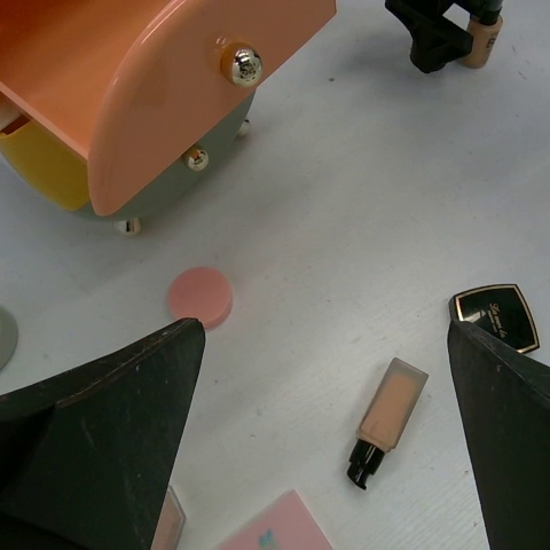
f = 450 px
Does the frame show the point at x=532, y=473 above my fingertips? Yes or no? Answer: no
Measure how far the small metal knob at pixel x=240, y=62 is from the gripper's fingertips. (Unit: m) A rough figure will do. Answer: 0.17 m
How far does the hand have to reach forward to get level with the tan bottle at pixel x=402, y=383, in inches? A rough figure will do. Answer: 3 in
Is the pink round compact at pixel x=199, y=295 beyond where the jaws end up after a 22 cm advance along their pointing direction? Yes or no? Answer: no
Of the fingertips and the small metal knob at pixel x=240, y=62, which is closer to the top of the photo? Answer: the small metal knob at pixel x=240, y=62
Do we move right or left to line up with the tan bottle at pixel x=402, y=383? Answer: right
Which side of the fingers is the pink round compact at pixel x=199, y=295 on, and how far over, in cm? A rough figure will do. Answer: left 12 cm
